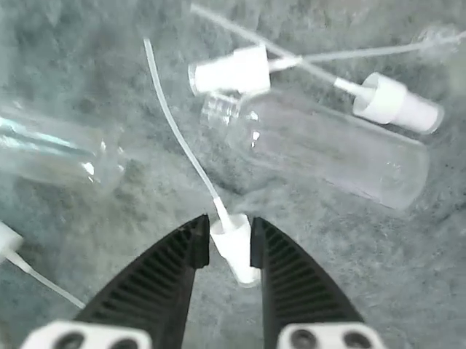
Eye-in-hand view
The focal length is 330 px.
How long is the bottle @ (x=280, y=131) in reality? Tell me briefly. My estimate is 13.6 centimetres.
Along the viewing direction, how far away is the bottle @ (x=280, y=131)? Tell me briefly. It's 18.9 centimetres away.
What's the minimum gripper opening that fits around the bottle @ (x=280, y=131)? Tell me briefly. 4.3 centimetres, roughly.
